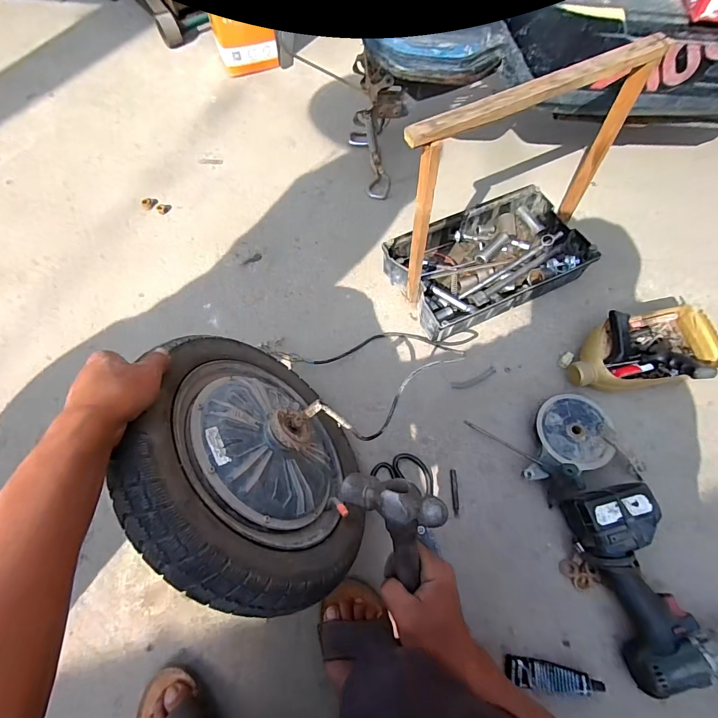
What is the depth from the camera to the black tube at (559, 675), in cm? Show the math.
Edge pixels: (504, 669), (605, 689)
Actual size parallel to the image plane ~ 14.0 cm
Size in the image = sqrt((605 - 504)**2 + (689 - 669)**2) = 103 px
Focal length ~ 370 px
Depth = focal length * actual size / size in the image = 370 * 14.0 / 103 = 50.3 cm
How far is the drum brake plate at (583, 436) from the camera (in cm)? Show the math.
Edge pixels: (523, 470), (644, 469)
Actual size parallel to the image plane ~ 20.2 cm
Size in the image = sqrt((644 - 523)**2 + (470 - 469)**2) = 121 px
Depth = focal length * actual size / size in the image = 370 * 20.2 / 121 = 61.8 cm
